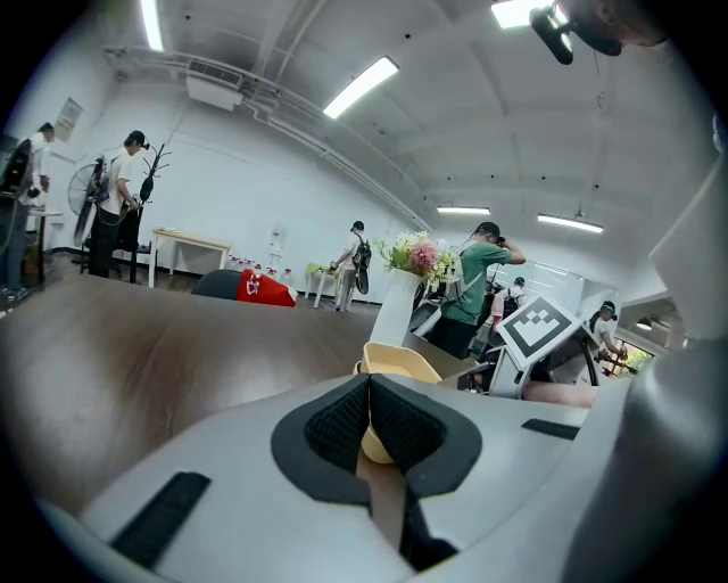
<question>Please compare pixel (423, 186) and pixel (232, 255) and say which is nearer to the camera. Reply in plain English.</question>
<answer>Pixel (232, 255).</answer>
<question>Say which is more distant from the camera: pixel (212, 244) or pixel (249, 155). Reply in plain English.</question>
<answer>Pixel (249, 155) is further.</answer>
<question>Which sits closer to the camera, pixel (367, 222) or pixel (274, 238), in this frame? Reply in plain English.</question>
<answer>Pretty sure it's pixel (274, 238).</answer>
